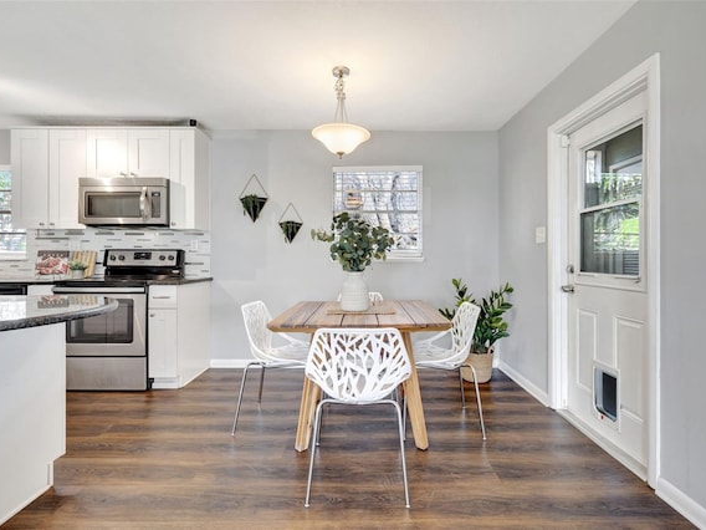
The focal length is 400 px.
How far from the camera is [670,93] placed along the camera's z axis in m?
1.68

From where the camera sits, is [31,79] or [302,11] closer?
[302,11]

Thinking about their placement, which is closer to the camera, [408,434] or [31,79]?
[408,434]

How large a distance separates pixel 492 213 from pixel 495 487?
2.70 meters

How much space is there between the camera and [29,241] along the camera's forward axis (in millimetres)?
3923

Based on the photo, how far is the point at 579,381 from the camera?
2.58m

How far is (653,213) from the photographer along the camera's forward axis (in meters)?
1.77

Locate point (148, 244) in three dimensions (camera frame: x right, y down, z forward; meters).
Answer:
(-1.99, -0.20, 3.91)

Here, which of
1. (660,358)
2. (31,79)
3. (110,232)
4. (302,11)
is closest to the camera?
(660,358)

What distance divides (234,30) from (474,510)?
268 centimetres

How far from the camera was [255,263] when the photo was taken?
394cm

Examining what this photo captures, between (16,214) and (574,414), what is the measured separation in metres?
4.81

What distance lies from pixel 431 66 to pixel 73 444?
3167 millimetres

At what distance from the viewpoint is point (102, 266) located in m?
3.92

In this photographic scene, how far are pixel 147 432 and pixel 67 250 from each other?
2377 mm

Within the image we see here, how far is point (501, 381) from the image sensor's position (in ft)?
11.3

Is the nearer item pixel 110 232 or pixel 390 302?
pixel 390 302

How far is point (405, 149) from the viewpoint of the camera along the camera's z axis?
392 centimetres

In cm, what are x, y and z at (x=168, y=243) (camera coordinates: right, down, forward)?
(-180, -21, 392)

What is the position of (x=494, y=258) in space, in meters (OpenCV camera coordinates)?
(1.41, -0.07, 3.91)

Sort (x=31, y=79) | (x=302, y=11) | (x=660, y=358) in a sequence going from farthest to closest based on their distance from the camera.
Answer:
(x=31, y=79), (x=302, y=11), (x=660, y=358)

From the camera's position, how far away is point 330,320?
2.10 m

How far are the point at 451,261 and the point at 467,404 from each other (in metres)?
1.50
